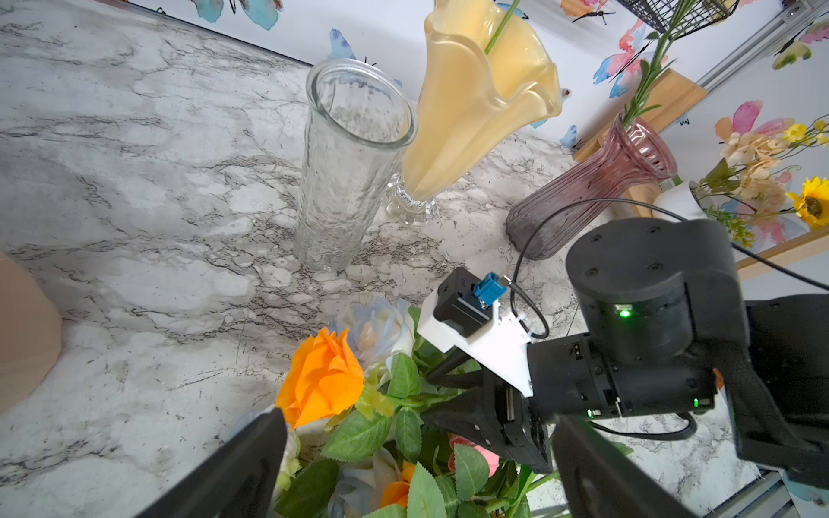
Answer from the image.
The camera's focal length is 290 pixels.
After a quarter turn counterclockwise, is the orange rose at (321, 389) above or below the purple vase at (634, 159)?
Answer:
Below.
If this photo were rotated 180 degrees, would the purple vase at (634, 159) end up to the right or left of the yellow vase at (485, 96)?
Answer:
Left.
In a re-render with exponential distance fog, which would show weaker contrast, the purple vase at (634, 159) or the orange rose at (321, 389)?
Answer:
The purple vase.
In the OpenGL convention, where the camera looks down the negative z axis, which object has a z value nearer to zero, the purple vase at (634, 159) or the pink rose at (493, 461)?
Answer:
The pink rose.
